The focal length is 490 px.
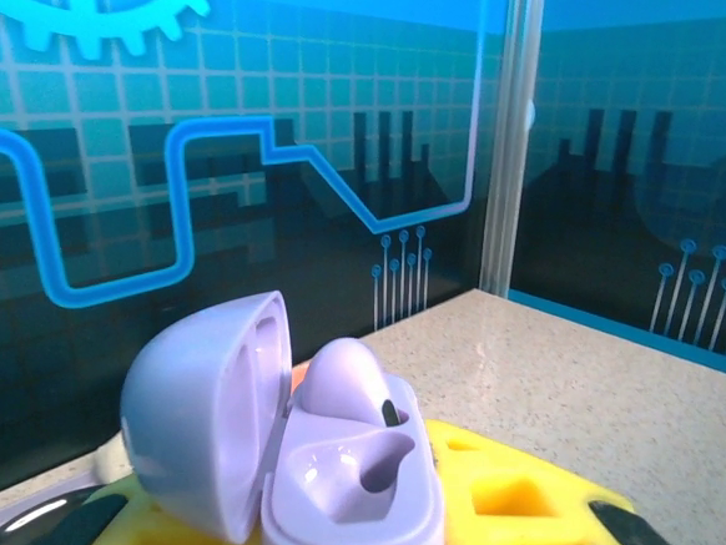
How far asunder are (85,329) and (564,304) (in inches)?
27.21

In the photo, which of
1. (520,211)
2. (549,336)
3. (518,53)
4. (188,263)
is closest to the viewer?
(188,263)

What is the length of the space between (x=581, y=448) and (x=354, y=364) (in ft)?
1.535

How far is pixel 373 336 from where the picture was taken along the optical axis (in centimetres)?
67.5

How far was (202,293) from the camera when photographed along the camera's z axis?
0.495m

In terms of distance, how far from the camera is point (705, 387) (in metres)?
0.568

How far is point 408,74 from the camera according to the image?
0.621m

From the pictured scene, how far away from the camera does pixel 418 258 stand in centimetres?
73.1

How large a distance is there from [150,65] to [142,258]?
0.170 metres

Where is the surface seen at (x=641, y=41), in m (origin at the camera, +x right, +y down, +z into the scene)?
(0.367, -0.304, 0.641)

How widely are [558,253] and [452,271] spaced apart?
0.564 ft

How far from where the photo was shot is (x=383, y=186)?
2.103 feet

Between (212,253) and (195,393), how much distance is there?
46.2cm

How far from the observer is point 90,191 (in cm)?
39.7

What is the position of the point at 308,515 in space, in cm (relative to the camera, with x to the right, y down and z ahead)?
(-0.6, 2.6, 5.2)

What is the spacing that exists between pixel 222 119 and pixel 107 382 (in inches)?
10.72

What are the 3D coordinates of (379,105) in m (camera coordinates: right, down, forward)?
(0.021, -0.207, 0.601)

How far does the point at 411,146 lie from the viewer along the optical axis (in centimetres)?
65.8

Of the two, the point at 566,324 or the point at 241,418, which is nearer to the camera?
the point at 241,418

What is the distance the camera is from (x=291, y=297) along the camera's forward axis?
0.578 meters

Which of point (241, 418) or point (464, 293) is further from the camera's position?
point (464, 293)

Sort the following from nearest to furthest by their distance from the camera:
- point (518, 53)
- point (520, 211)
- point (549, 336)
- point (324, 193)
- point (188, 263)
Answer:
point (188, 263) < point (324, 193) < point (549, 336) < point (518, 53) < point (520, 211)

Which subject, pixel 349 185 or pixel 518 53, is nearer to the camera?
pixel 349 185
